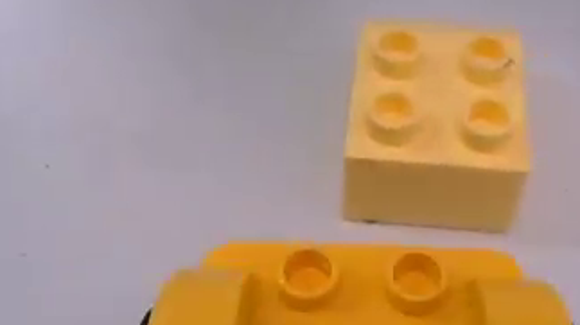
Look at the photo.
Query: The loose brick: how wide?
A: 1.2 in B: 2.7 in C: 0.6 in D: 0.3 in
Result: A
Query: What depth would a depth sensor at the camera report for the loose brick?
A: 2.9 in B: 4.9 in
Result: B
